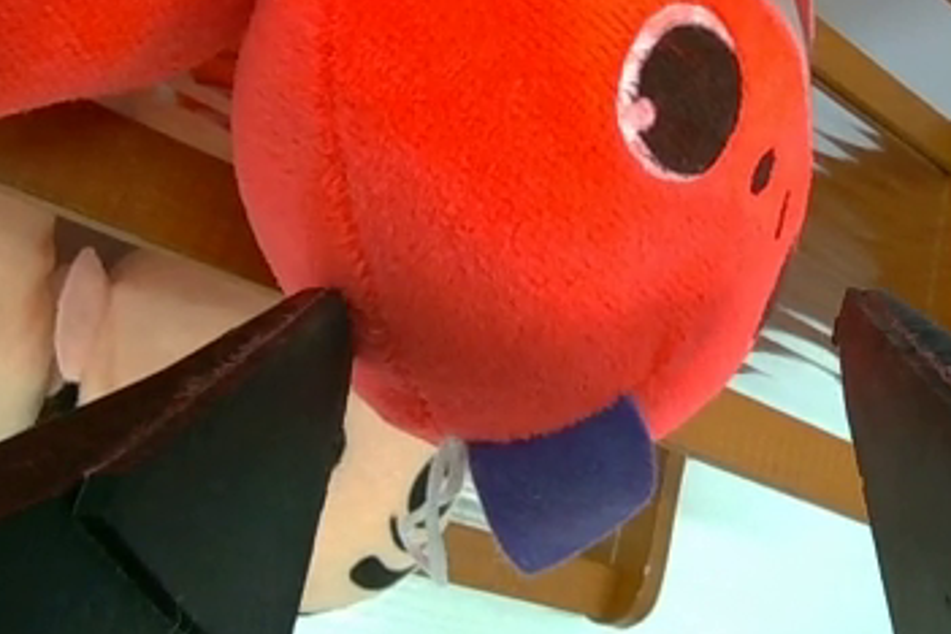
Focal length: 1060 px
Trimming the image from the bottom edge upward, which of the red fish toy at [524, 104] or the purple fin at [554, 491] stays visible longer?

the red fish toy

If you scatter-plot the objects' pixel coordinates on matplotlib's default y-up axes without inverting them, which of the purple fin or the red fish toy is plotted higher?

the purple fin

